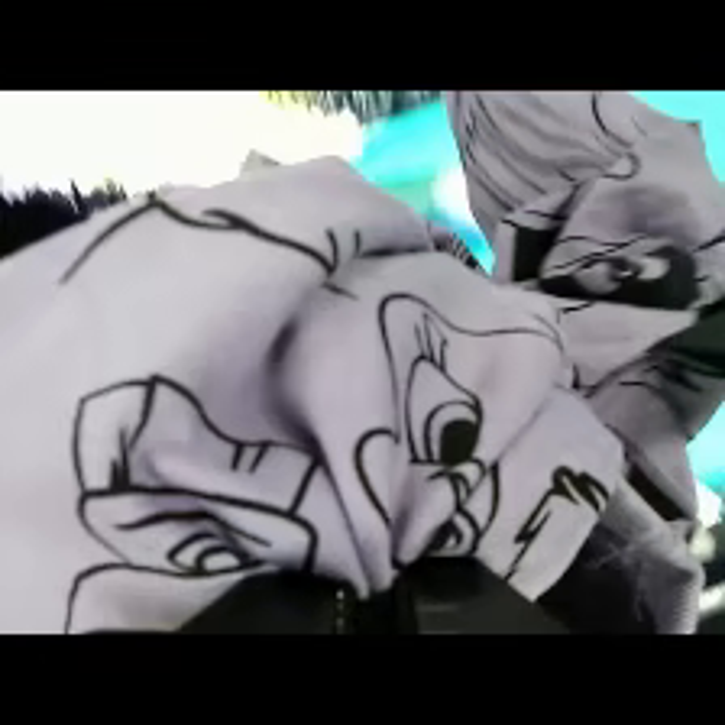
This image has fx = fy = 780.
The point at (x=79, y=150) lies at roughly 18.6 in from the camera.
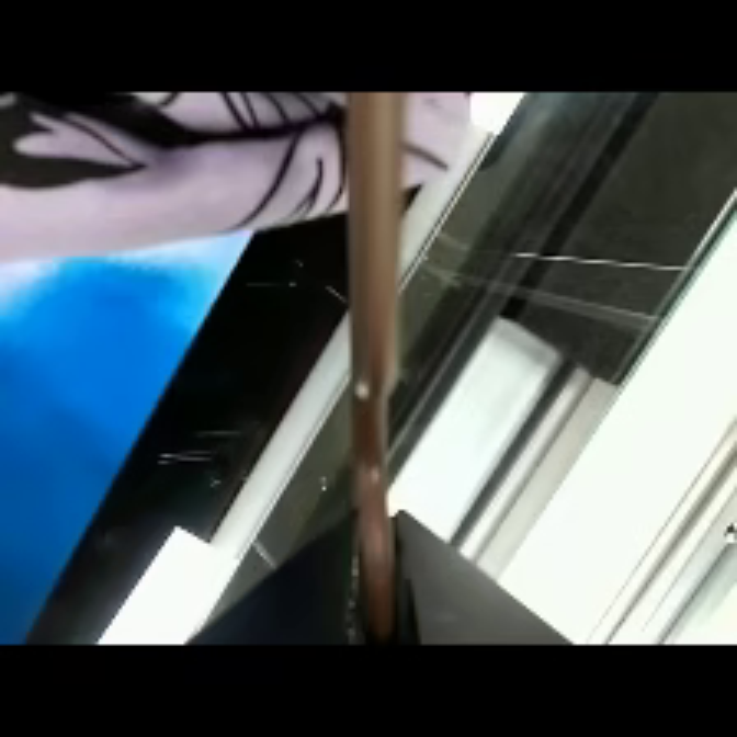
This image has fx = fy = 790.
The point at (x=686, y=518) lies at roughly 10.5 in from the camera.
